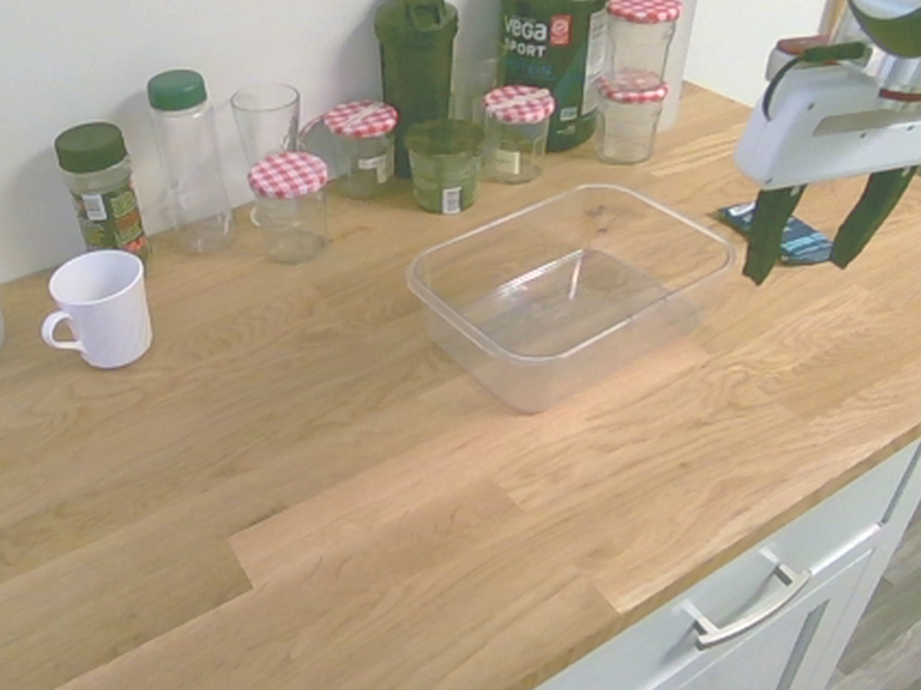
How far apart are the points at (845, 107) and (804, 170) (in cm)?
4.7
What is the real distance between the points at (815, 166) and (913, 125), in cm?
7.9
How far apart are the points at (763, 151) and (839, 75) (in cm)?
6.7
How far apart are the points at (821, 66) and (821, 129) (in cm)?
4.2
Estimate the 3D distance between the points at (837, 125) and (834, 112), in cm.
1.6
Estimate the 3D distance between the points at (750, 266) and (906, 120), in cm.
14.5
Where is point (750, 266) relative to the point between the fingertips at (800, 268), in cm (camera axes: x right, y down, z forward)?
-4.8, -0.1, -1.6
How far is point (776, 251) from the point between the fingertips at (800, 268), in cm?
6.0
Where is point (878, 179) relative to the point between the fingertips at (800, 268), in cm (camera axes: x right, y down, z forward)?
4.0, -6.7, -3.7
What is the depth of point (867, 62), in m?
0.55
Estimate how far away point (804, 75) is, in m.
0.55
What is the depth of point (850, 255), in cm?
68.6
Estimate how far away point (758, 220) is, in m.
0.64
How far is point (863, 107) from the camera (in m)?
0.57
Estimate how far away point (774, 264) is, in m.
0.65
